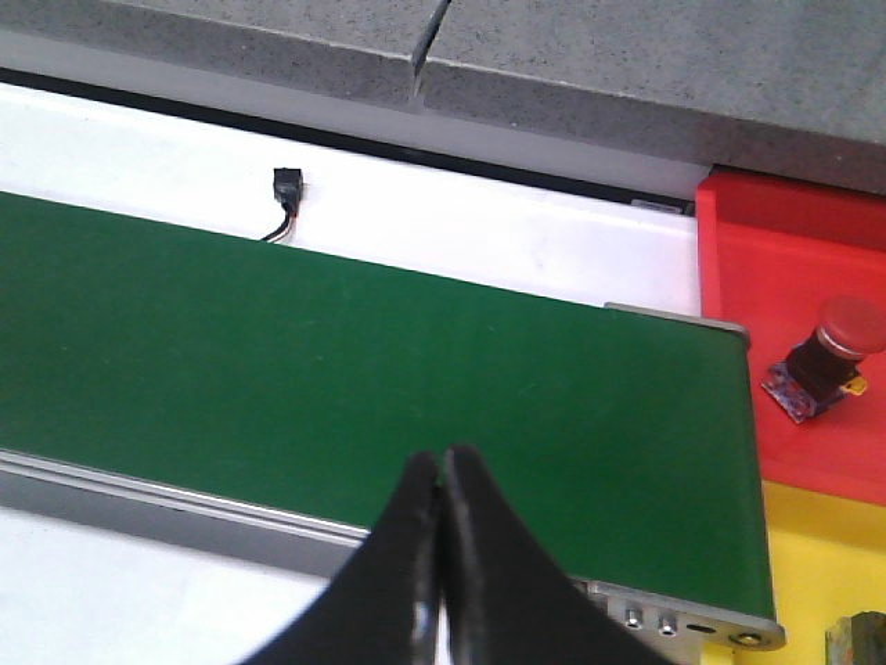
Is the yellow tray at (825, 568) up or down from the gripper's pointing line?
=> down
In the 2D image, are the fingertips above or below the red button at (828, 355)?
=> below
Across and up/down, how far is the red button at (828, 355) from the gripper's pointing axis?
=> 0.208 meters to the right and 0.081 meters down
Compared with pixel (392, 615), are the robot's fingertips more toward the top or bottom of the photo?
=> top
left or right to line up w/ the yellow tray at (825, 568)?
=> right
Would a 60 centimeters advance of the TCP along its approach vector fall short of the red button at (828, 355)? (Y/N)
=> N
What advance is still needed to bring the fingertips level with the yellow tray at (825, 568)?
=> about 0.191 meters
